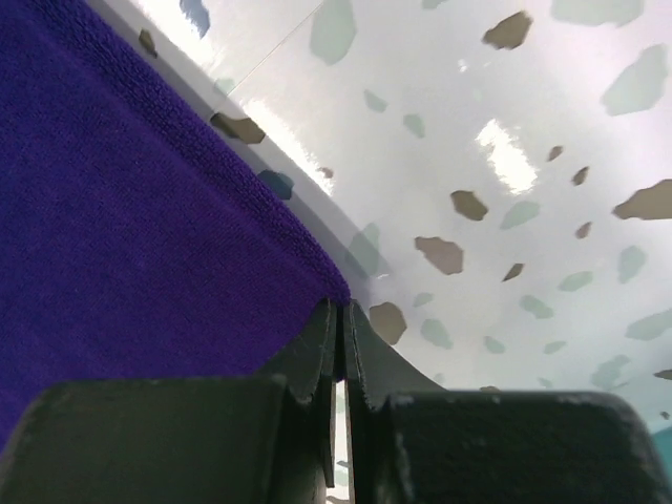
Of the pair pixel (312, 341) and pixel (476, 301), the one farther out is pixel (476, 301).
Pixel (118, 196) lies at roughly 14.9 cm from the camera.
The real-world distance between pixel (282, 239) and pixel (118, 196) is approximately 6.3 cm.
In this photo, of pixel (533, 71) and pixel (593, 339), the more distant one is pixel (593, 339).
